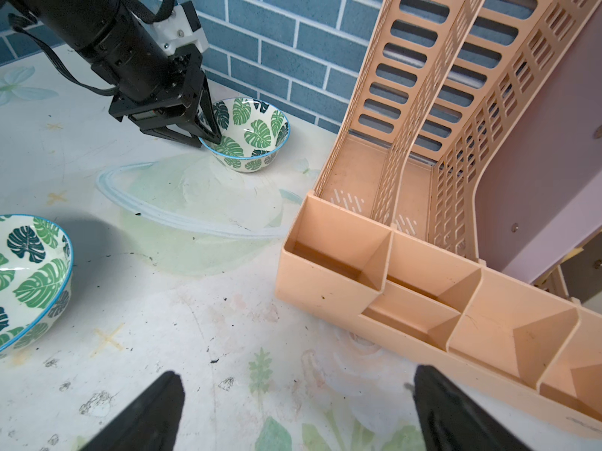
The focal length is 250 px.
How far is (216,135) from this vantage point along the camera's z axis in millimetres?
335

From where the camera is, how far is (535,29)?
0.305m

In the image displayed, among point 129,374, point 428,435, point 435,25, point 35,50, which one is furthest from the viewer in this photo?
point 35,50

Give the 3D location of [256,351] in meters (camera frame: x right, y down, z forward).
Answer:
(-0.043, 0.114, 0.239)

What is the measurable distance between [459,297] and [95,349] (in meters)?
0.333

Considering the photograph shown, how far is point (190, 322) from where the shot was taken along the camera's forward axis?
243mm

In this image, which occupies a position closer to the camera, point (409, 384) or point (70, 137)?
point (409, 384)

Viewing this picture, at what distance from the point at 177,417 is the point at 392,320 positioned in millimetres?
231

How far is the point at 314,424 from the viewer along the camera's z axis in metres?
0.215

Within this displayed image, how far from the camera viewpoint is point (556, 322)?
9.17 inches

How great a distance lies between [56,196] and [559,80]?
538 millimetres

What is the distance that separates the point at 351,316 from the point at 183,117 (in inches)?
10.31

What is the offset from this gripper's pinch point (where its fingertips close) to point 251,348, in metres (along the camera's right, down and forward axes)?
(-0.045, 0.058, 0.147)

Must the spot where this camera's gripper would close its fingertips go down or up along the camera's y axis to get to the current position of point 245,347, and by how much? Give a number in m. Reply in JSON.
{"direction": "down", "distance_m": 0.057}

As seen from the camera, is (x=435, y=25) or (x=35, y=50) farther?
(x=35, y=50)

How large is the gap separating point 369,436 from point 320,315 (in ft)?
0.336

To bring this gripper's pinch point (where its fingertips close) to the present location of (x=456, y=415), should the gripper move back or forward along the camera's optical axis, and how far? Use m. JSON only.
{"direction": "back", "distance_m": 0.023}

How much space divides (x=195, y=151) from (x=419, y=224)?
1.151 ft

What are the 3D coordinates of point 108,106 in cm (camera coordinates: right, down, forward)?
(-31.4, -18.0, 40.4)

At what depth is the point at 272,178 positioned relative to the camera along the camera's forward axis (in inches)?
14.86

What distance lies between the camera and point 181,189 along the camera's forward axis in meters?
0.334

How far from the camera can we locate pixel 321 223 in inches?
10.07

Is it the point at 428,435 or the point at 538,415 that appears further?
the point at 538,415

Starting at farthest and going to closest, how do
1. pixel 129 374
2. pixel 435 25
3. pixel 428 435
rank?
pixel 435 25, pixel 129 374, pixel 428 435

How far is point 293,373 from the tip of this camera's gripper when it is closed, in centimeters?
16.1

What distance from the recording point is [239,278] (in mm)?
278

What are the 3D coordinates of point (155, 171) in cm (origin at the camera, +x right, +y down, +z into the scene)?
(-20.2, -6.8, 34.3)
